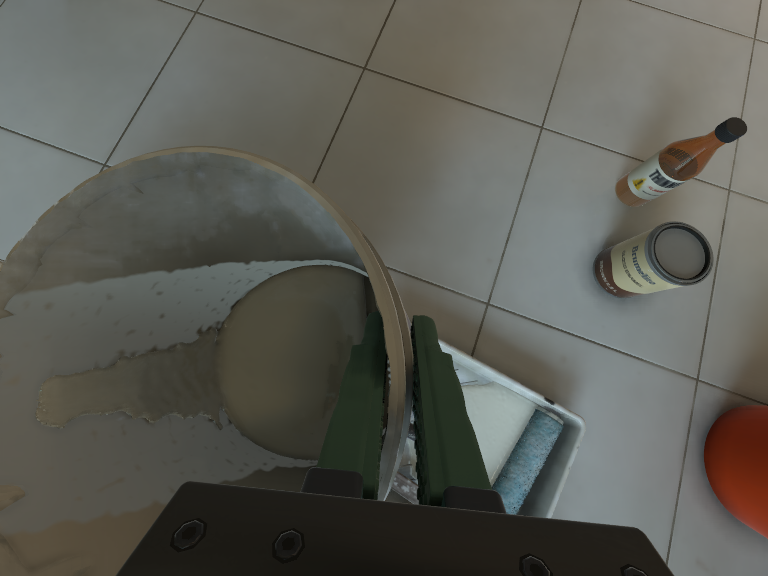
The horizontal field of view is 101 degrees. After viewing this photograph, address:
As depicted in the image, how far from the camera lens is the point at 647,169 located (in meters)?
0.565

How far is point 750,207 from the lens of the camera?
0.644 meters

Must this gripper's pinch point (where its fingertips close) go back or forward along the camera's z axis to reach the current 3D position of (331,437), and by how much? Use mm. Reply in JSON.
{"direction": "back", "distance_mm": 86}

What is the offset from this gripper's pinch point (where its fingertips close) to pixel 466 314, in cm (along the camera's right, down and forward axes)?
(14.5, 2.8, 42.4)

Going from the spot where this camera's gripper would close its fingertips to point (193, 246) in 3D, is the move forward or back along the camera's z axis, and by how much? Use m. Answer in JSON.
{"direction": "forward", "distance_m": 0.038}

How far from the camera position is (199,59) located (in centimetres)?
68.2

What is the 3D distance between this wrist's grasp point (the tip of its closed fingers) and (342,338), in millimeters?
135

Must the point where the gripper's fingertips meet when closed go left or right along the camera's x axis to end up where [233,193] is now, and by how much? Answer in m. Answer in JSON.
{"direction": "left", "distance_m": 0.086}

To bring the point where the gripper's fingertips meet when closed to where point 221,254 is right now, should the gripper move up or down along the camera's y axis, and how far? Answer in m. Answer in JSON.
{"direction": "up", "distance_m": 0.045}

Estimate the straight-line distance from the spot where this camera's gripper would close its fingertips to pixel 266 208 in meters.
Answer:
0.101

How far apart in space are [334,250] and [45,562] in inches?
8.04

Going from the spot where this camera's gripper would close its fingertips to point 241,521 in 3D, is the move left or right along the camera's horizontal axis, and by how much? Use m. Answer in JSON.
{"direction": "left", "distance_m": 0.031}

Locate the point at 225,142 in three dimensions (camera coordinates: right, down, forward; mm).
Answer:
(-322, -296, 646)

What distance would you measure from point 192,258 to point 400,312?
0.535ft

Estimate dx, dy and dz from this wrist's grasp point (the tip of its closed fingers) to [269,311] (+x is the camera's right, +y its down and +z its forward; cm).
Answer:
(-11.2, 0.0, 12.2)

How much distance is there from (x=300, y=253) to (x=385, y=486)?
20.4 cm

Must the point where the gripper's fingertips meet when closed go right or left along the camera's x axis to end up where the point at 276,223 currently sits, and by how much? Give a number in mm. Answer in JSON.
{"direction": "left", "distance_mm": 77}

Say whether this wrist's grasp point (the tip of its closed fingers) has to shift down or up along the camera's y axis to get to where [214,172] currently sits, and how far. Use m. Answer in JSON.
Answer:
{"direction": "up", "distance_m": 0.074}

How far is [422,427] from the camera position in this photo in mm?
91

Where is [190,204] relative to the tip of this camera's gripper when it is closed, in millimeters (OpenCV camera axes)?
(-112, -66, 4)
